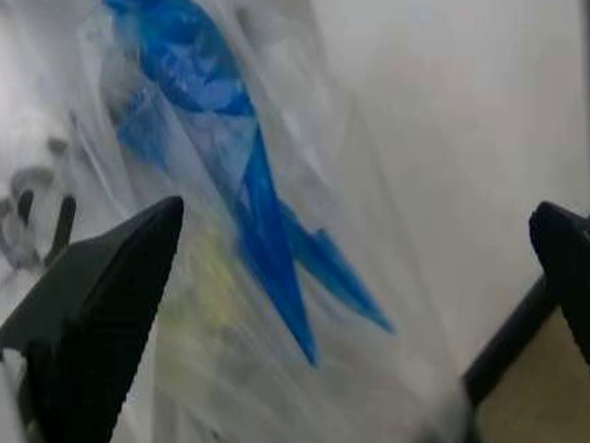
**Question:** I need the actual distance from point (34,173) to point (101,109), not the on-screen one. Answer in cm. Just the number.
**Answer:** 4.1

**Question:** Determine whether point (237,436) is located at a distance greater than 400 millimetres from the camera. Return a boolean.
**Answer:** False

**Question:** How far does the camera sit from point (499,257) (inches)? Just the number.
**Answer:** 20.0

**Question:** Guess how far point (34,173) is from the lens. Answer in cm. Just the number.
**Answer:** 23.1

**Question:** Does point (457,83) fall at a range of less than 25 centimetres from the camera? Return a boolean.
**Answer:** False

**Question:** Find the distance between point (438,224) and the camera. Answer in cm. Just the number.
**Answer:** 44.9

